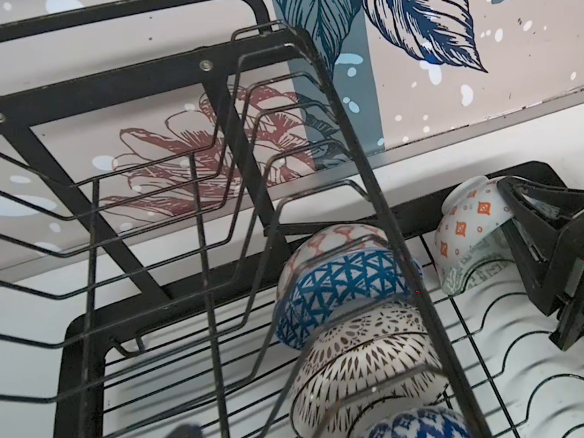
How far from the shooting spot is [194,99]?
47.5cm

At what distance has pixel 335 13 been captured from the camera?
0.43 metres

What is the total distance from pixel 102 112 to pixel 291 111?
168 mm

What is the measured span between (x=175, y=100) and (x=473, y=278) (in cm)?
31.9

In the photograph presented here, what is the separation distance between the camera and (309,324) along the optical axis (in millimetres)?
322

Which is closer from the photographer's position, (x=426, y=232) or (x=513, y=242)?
(x=513, y=242)

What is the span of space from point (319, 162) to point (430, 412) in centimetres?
34.0

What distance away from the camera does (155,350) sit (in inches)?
16.95

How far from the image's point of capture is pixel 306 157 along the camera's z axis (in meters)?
0.54

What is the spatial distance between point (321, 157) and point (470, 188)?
0.23m

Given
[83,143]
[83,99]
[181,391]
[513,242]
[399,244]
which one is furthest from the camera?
[83,143]

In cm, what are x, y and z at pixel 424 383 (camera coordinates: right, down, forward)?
(8.3, 9.7, 27.9)

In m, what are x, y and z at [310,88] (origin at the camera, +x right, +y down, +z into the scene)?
(0.022, -0.129, 0.485)

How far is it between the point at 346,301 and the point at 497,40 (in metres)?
0.35

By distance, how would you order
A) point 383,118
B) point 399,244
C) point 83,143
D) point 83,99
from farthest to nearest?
1. point 383,118
2. point 83,143
3. point 83,99
4. point 399,244

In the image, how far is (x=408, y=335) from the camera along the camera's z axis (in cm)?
28.1

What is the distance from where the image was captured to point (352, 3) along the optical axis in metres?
0.43

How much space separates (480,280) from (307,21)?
27.9cm

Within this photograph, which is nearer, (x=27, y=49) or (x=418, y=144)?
(x=27, y=49)

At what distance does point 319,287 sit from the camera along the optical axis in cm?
32.0

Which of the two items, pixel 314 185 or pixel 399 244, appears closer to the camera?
pixel 399 244

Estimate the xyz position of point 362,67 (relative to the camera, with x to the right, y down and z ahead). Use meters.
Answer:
(0.076, -0.152, 0.476)

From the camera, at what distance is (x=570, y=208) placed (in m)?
0.28
